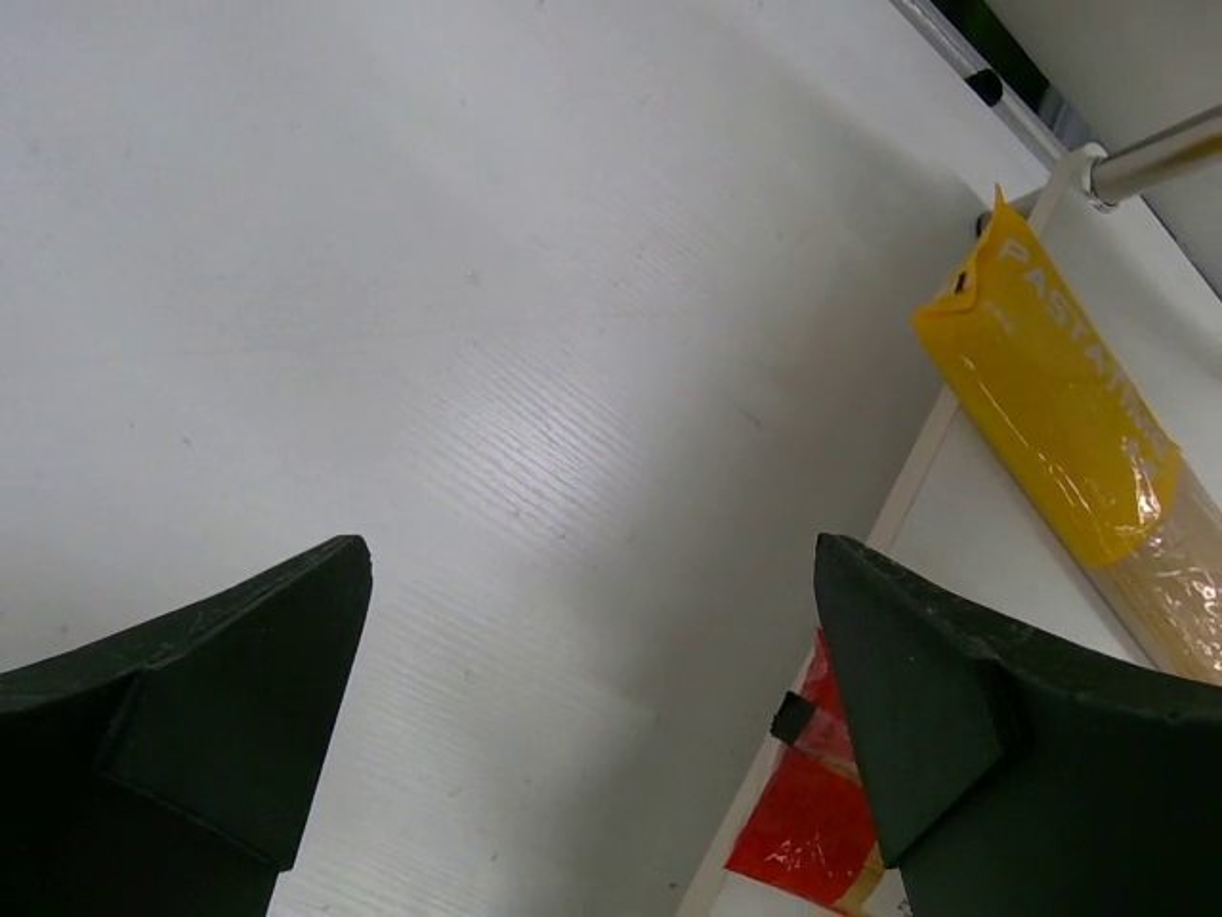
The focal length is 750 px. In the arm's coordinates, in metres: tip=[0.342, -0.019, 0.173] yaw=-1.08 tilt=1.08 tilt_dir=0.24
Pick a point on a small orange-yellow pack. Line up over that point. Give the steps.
Small orange-yellow pack: pixel (1033, 373)
Going straight down, the gripper lands at: (431, 562)
Offset right in the image ≈ 0.237 m
Offset up in the image ≈ 0.079 m
Image right, in the arm's axes = (cos(yaw), sin(yaw)) = (cos(-1.08), sin(-1.08)) = (0.471, -0.882)
Image up, in the arm's axes = (-sin(yaw), cos(yaw)) = (0.882, 0.471)
Move = offset right × image right + offset up × image up = 0.237 × (0.471, -0.882) + 0.079 × (0.882, 0.471) = (0.181, -0.172) m
Target = tip + move = (0.342, -0.019) + (0.181, -0.172) = (0.523, -0.191) m
Length of the move = √(0.181² + (-0.172)²) = 0.250 m
Already lined up (within 0.02 m)? 0.250 ≥ 0.02, so no
